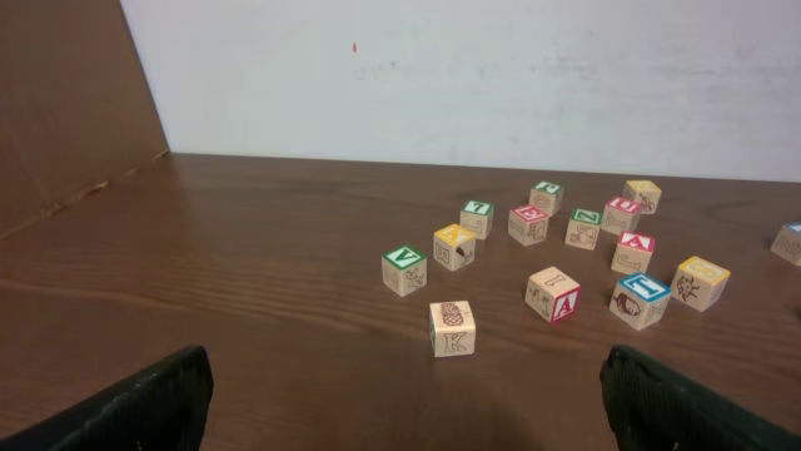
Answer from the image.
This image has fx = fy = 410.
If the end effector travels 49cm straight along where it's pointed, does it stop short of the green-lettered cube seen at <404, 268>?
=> nope
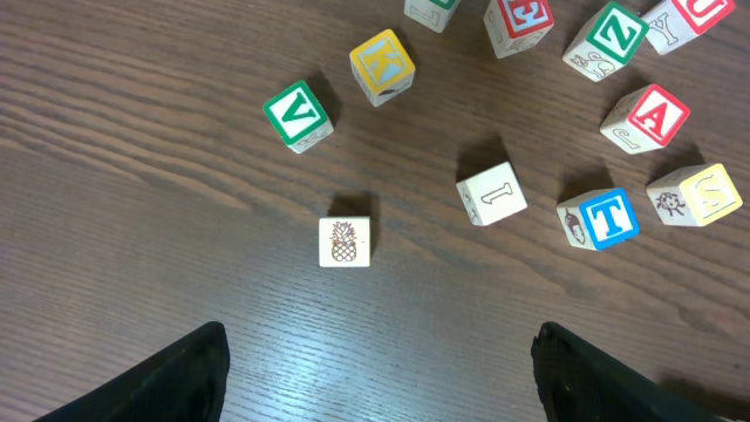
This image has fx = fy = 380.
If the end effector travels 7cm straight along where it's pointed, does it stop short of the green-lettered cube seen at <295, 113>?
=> yep
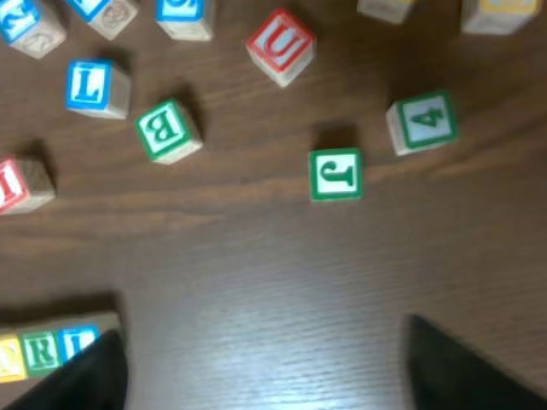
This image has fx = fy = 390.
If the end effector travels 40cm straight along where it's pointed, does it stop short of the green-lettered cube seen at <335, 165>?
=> nope
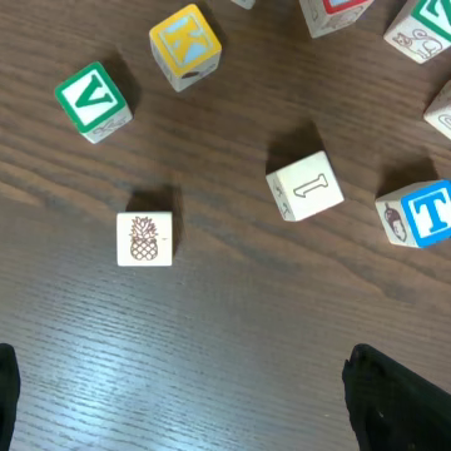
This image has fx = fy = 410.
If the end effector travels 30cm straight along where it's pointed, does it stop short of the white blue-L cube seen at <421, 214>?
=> nope
